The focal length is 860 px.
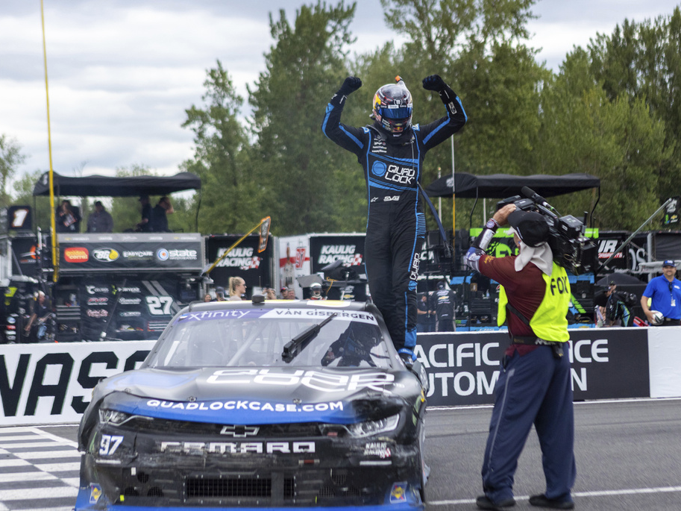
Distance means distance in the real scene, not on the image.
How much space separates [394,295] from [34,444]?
417cm

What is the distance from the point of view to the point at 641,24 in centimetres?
4745

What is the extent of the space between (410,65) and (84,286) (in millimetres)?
26749

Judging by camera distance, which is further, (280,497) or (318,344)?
(318,344)

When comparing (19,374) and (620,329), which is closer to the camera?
(19,374)

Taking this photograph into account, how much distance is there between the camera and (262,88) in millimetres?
50565

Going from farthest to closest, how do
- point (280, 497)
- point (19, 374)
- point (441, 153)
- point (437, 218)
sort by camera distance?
point (441, 153) → point (19, 374) → point (437, 218) → point (280, 497)

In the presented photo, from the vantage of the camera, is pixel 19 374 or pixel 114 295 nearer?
pixel 19 374

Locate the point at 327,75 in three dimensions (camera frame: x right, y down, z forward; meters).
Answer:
(-0.76, -10.73, 51.31)

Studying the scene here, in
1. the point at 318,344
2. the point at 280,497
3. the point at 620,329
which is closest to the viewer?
the point at 280,497

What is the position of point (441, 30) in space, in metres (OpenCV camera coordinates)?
(4.91, -10.91, 41.69)

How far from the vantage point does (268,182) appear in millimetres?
50349

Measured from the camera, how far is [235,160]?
52.5 m

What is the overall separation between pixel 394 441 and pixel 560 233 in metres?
1.94

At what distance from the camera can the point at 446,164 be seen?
42.6m

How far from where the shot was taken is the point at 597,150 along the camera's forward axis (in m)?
42.1

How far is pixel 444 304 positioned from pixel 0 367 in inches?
353

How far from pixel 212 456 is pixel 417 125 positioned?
440 cm

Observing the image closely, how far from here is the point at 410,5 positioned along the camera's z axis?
137 ft

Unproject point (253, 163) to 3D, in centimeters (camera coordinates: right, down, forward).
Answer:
(-514, -540, 5059)

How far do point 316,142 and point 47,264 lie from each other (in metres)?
34.0

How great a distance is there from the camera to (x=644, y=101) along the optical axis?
45.9 meters

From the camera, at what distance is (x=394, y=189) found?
290 inches
